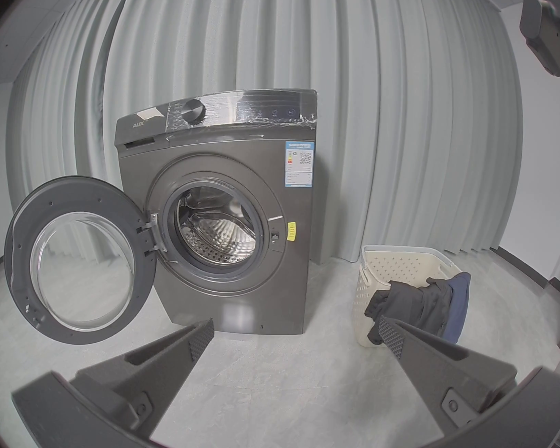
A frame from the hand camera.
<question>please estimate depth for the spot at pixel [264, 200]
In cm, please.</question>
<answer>It's 45.7 cm away.</answer>
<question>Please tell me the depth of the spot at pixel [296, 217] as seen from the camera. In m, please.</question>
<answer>Depth: 0.462 m.</answer>
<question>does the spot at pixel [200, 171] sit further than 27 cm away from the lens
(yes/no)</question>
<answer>Yes</answer>
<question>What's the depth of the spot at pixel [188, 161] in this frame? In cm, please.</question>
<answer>Its depth is about 42.6 cm.</answer>
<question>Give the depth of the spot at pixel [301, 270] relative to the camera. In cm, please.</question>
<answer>52.1 cm or so.</answer>
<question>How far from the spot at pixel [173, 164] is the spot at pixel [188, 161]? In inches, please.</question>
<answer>roughly 1.8 in</answer>
